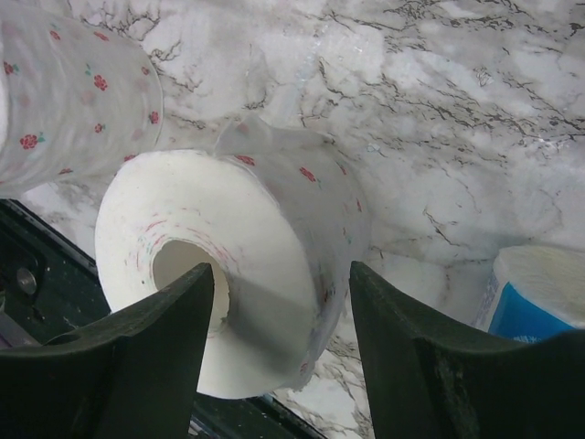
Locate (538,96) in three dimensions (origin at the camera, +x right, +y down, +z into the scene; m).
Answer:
(0.126, -0.064, 0.183)

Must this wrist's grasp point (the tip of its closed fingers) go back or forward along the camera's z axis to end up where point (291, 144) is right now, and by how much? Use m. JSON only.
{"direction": "forward", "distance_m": 0.039}

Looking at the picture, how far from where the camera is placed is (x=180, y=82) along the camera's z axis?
0.861 feet

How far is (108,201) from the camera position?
157mm

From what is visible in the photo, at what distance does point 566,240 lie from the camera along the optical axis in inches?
7.59

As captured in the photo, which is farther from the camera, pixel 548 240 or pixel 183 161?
pixel 548 240

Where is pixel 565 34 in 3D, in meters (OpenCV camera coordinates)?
(0.132, -0.091, 0.173)

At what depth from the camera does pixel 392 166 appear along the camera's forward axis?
0.719 feet

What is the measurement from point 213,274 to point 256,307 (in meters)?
0.022

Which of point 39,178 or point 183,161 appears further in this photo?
point 39,178

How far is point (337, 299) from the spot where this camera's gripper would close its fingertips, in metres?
0.032

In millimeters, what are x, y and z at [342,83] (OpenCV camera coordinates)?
(29, -84, 219)

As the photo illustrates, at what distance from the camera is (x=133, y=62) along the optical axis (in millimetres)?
252

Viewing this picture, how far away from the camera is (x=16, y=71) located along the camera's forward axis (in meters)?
0.178

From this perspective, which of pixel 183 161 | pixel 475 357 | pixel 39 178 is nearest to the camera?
pixel 475 357

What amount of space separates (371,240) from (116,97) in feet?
0.630

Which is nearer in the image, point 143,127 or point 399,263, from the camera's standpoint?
point 399,263

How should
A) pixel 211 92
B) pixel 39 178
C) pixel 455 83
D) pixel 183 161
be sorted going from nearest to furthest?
pixel 183 161
pixel 455 83
pixel 39 178
pixel 211 92

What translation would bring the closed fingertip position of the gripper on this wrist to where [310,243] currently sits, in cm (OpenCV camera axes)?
(1.2, -1.1, -1.6)

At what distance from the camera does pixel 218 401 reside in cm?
32.6

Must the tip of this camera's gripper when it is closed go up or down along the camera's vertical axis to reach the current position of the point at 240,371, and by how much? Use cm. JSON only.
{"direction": "down", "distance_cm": 4.3}

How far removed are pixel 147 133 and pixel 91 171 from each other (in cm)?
4.8

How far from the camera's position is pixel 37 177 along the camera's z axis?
0.218 metres

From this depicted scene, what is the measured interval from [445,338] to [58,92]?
226 mm

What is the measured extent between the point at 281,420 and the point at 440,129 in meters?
0.262

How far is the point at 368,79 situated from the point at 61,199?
30.6 centimetres

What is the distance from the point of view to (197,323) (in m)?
0.119
